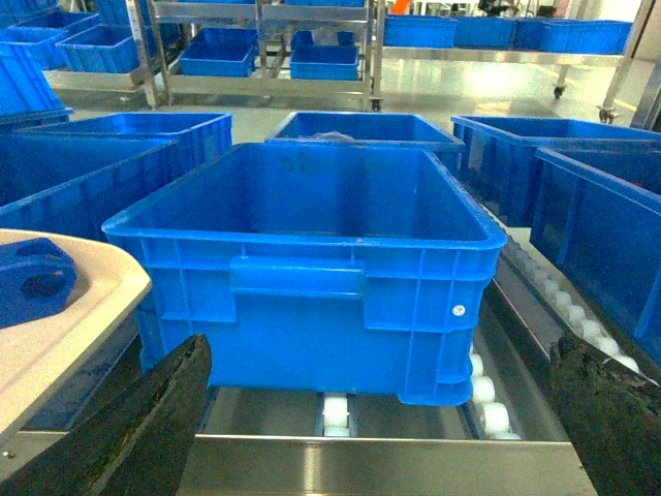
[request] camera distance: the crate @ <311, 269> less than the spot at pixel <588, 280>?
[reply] Yes.
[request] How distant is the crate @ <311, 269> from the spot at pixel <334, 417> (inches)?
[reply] 5.8 in.
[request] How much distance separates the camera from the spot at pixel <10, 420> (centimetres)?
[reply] 20.5 cm.
